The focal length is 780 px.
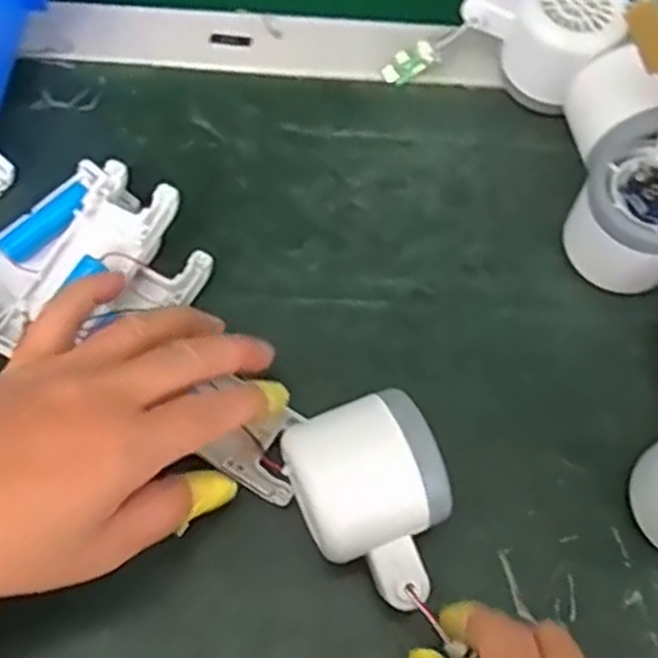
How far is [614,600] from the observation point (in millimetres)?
329

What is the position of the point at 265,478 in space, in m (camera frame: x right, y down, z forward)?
(-0.027, 0.065, 0.340)

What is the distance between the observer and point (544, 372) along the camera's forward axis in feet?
1.231

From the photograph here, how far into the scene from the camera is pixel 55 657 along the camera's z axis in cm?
31.3

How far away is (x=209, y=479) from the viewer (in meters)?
0.320

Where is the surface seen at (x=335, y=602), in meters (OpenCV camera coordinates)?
(0.003, 0.116, 0.325)

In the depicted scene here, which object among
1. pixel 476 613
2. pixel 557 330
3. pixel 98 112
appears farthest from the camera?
pixel 98 112

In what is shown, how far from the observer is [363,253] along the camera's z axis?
0.398m

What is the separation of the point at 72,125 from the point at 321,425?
0.228 m

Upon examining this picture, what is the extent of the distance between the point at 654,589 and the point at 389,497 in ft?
0.429

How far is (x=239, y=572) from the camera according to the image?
33.2 cm

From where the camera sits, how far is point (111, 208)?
1.266 feet

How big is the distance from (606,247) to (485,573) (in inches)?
6.61

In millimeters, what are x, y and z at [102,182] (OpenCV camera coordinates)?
(-107, -69, 382)

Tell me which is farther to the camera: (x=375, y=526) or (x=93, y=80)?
(x=93, y=80)

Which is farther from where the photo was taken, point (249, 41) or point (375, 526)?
point (249, 41)

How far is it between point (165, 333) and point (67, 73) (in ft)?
0.659

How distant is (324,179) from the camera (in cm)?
41.7

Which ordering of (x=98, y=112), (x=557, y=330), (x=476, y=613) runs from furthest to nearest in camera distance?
1. (x=98, y=112)
2. (x=557, y=330)
3. (x=476, y=613)

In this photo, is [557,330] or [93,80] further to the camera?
[93,80]

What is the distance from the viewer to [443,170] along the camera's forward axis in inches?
16.59

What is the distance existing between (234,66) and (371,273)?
0.149 metres

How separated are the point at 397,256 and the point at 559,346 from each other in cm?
9.3
